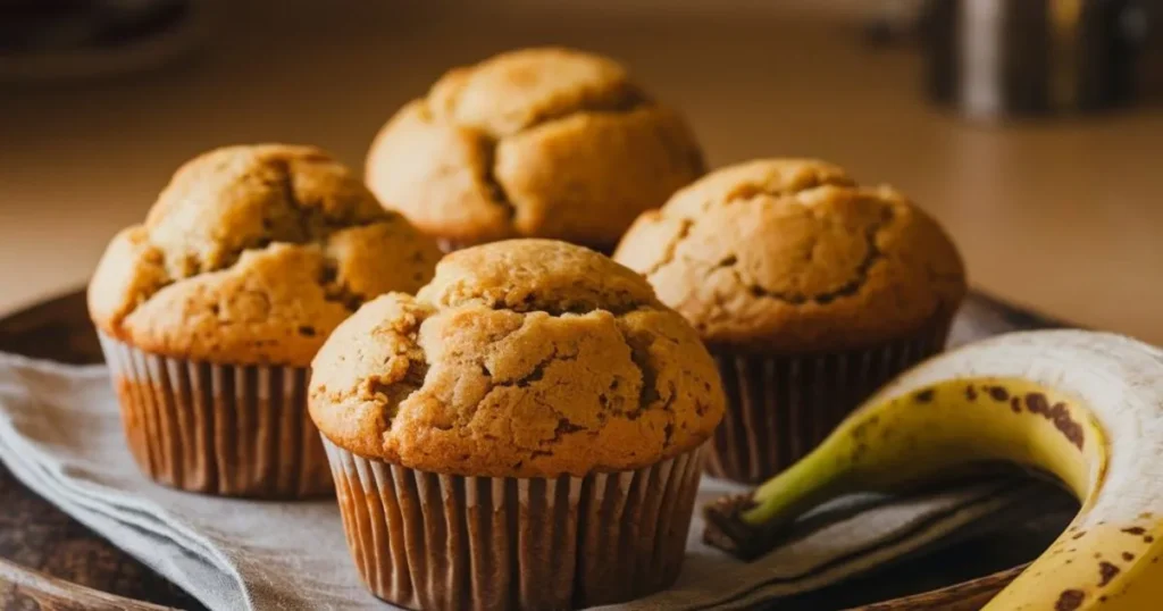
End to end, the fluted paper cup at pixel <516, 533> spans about 2.5 in.
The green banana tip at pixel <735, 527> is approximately 0.6 in in width.
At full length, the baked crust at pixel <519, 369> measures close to 2.9 in.
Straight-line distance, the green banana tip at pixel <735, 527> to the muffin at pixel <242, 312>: 4.3 in.
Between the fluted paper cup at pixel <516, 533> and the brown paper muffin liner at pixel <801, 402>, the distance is 3.8 in.
